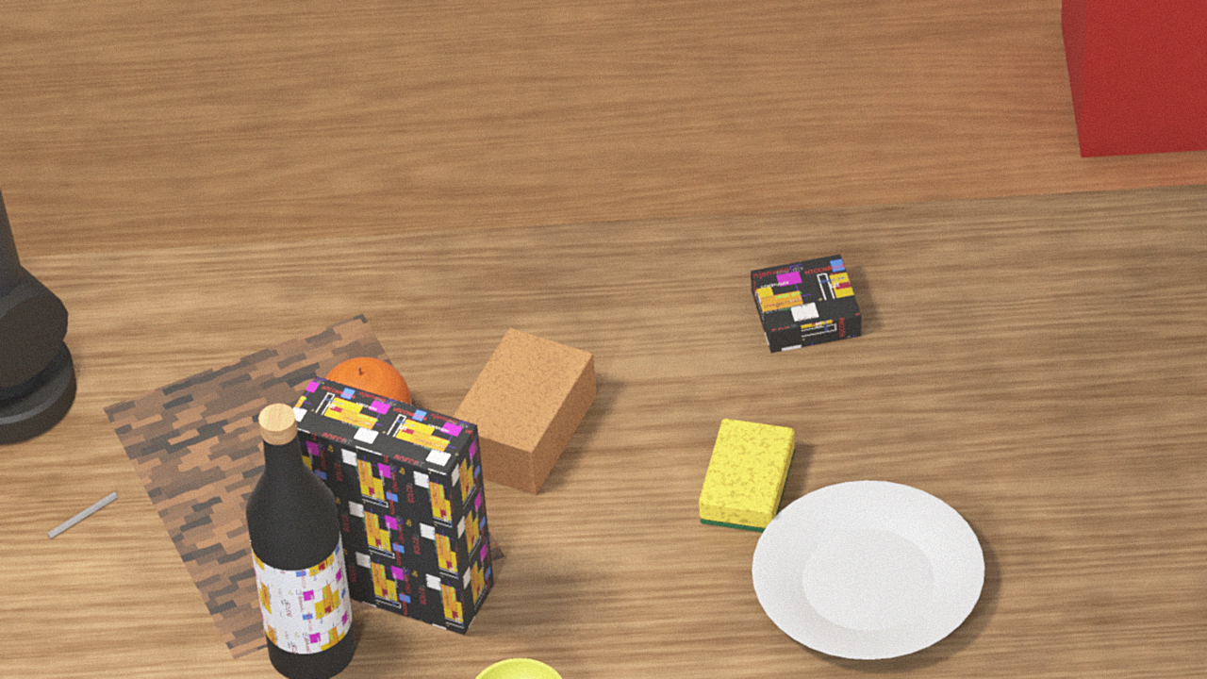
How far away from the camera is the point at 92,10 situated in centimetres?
594.8

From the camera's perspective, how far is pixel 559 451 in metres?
4.21

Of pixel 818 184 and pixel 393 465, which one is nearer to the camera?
pixel 393 465

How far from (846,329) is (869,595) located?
305mm

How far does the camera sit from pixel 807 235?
4383 millimetres

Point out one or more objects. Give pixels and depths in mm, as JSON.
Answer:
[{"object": "box", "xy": [805, 303], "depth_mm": 4285}]

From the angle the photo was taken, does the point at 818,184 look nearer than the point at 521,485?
No

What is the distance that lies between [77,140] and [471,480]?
75.58 inches

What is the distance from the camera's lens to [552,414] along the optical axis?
416.9 centimetres

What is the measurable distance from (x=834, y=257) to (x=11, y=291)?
752mm

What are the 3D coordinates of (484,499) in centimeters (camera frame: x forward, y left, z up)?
(402.9, 10.2, -13.7)

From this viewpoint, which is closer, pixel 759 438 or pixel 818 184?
pixel 759 438

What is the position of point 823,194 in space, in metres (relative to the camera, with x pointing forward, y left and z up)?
(5.666, -0.265, 0.174)

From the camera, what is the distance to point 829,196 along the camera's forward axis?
5.66 meters

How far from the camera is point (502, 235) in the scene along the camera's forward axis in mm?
4403

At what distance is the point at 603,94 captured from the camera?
19.032 ft

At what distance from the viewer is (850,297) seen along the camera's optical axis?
4.29m

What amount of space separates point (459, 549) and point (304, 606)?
141mm
